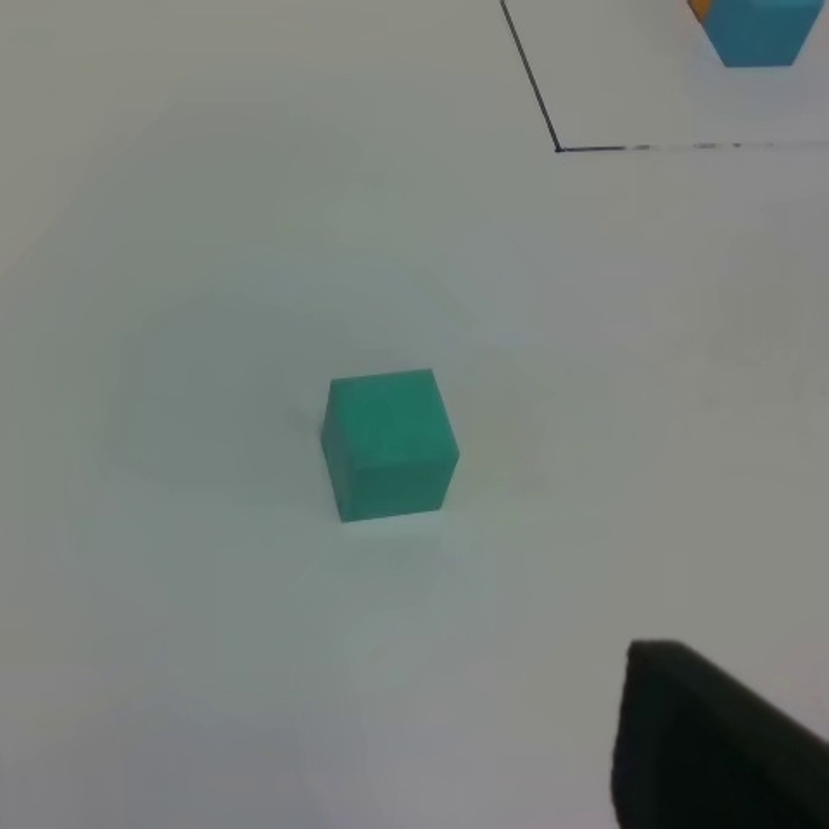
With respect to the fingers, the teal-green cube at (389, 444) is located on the right.
